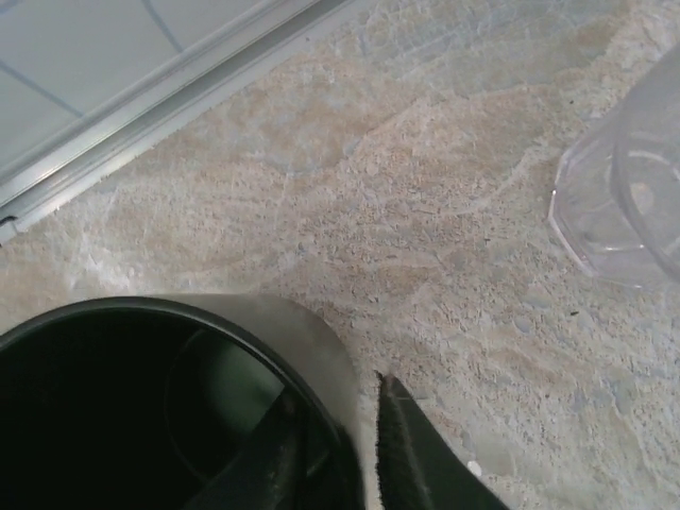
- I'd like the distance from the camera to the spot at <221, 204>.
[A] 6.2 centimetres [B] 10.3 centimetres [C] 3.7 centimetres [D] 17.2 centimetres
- [D] 17.2 centimetres
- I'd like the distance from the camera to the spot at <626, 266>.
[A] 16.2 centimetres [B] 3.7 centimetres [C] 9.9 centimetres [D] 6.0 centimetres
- [A] 16.2 centimetres
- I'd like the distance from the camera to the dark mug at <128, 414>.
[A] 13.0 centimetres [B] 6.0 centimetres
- [A] 13.0 centimetres
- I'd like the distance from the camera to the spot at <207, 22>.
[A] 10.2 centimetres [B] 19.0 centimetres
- [B] 19.0 centimetres
